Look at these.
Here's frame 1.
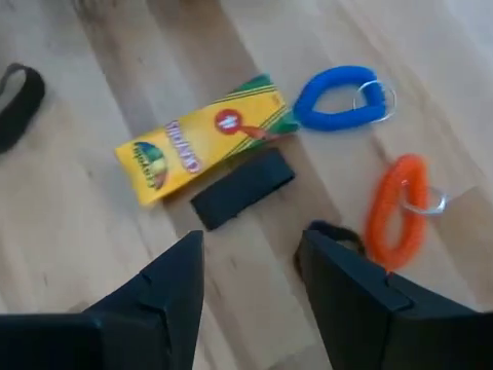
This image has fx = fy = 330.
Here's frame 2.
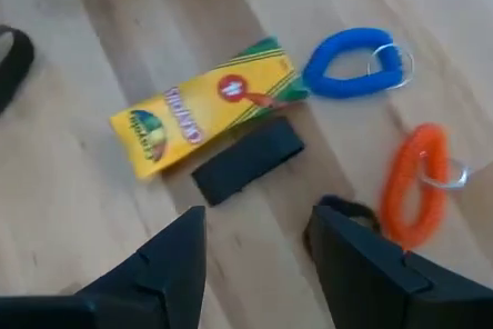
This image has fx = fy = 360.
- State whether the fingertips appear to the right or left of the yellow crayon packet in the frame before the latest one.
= right
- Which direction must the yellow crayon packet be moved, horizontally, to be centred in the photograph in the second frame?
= right
